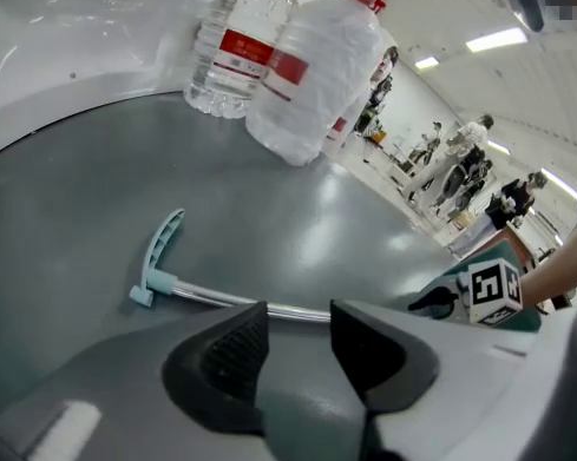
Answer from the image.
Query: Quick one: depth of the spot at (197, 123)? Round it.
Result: 16 in
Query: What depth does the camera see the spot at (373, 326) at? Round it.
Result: 3 in
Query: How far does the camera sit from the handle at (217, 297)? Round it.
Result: 8 in
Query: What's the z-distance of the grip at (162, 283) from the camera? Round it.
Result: 7 in
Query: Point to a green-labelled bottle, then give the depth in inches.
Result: not found
